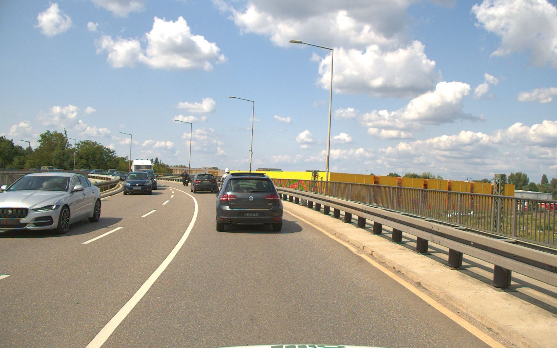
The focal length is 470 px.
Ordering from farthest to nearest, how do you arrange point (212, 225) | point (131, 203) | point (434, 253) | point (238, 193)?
point (131, 203), point (212, 225), point (238, 193), point (434, 253)

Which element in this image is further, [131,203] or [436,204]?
[131,203]

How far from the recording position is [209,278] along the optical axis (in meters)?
6.80

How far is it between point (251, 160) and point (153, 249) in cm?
3870

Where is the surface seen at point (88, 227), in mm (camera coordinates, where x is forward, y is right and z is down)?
(12645, -5252, 1448)

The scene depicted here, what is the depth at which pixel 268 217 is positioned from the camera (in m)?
11.2

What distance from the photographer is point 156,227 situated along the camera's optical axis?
12.6 metres

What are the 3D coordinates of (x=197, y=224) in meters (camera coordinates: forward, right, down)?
(13.69, -2.50, 1.47)

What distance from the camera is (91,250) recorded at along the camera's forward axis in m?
8.84

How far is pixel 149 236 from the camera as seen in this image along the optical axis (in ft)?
36.4

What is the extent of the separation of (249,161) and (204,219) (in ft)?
108

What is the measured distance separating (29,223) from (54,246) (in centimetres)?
181

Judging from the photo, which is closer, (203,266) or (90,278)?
(90,278)

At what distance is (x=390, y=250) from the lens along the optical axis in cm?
879

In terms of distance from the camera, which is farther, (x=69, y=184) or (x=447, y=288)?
(x=69, y=184)

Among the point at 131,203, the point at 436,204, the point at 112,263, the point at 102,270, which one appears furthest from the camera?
the point at 131,203

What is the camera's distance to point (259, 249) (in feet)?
30.8

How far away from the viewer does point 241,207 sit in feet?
36.7

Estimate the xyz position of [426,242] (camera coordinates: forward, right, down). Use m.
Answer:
(8.58, 2.62, 1.24)

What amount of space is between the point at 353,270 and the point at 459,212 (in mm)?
6628

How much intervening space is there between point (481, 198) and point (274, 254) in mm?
6095

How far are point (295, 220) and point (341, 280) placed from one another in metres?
8.00

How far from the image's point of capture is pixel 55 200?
1134cm
